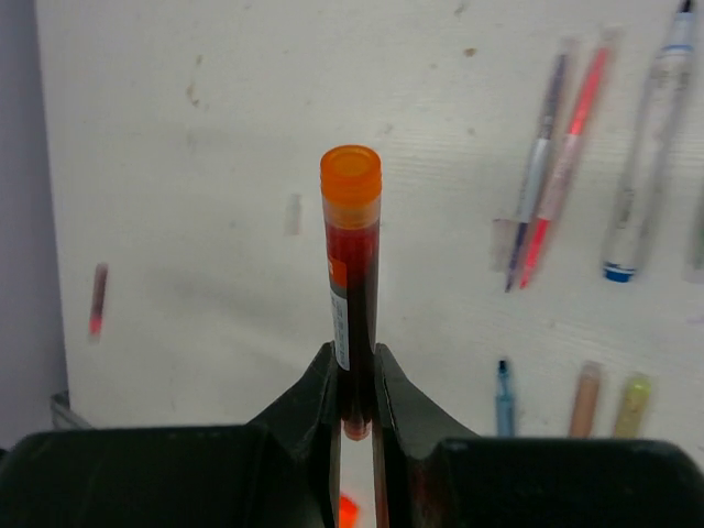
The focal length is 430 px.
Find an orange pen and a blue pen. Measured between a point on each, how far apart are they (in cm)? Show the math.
Orange pen: pixel (558, 182), depth: about 24.4 cm
Blue pen: pixel (534, 176), depth: about 24.9 cm
Offset in the image plane: about 1.3 cm
Depth offset = 24.9 - 24.4 = 0.5 cm
Total distance = sqrt(offset in the image plane^2 + depth offset^2) = sqrt(1.3^2 + 0.5^2) = 1.4 cm
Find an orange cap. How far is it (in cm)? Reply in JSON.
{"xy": [350, 167], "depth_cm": 6.7}
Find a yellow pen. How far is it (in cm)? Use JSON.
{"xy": [636, 395], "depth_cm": 23.9}
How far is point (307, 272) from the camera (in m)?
0.359
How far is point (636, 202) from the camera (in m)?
0.220
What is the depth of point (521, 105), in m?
0.253
